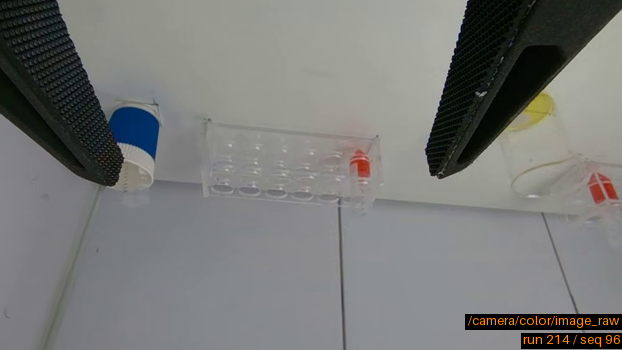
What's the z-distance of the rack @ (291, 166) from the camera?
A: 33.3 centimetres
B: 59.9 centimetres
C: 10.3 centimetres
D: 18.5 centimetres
B
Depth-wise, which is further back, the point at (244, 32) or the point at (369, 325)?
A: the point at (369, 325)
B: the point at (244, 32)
A
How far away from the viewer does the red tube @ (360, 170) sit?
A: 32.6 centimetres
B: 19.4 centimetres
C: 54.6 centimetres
C
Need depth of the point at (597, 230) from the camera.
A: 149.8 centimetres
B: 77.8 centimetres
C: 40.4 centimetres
B
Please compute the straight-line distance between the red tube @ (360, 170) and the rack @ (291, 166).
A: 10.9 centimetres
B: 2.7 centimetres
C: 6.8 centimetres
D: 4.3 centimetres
A
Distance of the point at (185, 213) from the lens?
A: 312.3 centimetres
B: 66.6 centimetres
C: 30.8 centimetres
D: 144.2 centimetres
B
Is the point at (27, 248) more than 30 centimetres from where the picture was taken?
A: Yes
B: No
A
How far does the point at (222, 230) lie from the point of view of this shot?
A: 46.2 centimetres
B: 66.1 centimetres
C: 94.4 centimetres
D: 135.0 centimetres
B
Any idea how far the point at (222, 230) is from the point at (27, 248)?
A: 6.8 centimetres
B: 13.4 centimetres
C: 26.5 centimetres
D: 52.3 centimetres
C
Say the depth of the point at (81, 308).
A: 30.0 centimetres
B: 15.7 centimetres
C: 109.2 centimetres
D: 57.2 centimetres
D
